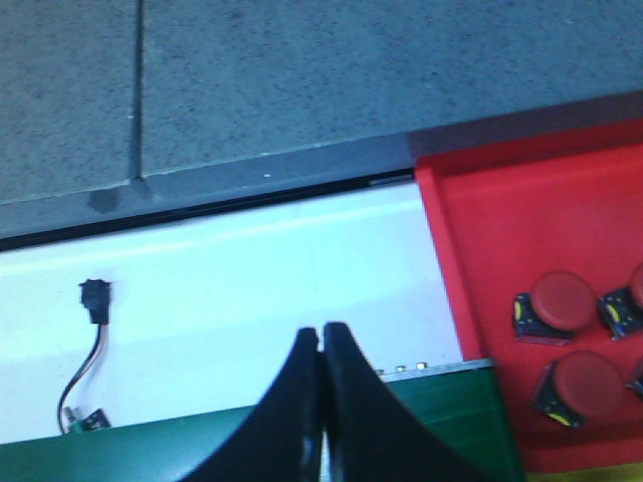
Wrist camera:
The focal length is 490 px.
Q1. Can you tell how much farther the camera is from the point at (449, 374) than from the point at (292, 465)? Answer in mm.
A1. 246 mm.

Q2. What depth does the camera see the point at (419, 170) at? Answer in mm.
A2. 415 mm.

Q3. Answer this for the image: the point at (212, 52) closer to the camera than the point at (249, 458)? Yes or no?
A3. No.

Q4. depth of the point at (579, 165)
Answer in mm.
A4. 424 mm.

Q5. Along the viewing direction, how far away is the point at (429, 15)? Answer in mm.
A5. 396 mm.

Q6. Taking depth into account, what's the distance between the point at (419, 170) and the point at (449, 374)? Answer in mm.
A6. 175 mm.

